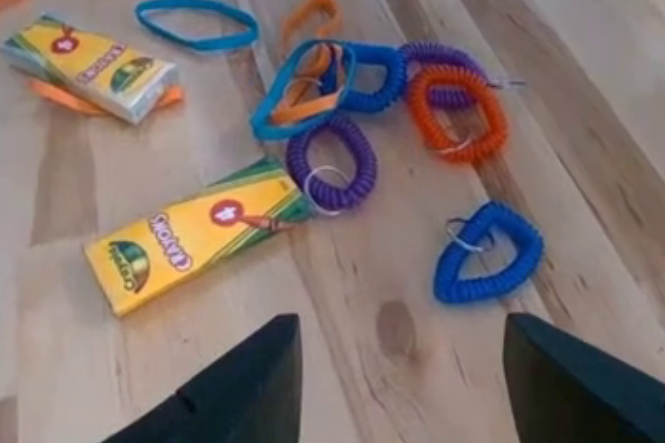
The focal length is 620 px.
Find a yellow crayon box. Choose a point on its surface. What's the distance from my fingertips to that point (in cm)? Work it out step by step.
Where the fingertips would meet: at (417, 333), depth ≈ 10.9 cm
Yellow crayon box: at (173, 246), depth ≈ 26.8 cm
Ahead = object depth − fingertip depth = 26.8 − 10.9 = 15.9 cm
Right of the fingertips ≈ -9.1 cm
Down from the fingertips ≈ -1.1 cm
Straight-line distance = √(ahead² + right² + down²) = √(15.9² + (-9.1)² + (-1.1)²) = 18.4 cm
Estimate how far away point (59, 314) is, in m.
0.264
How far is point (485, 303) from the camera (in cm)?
26.8
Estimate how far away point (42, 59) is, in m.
0.327
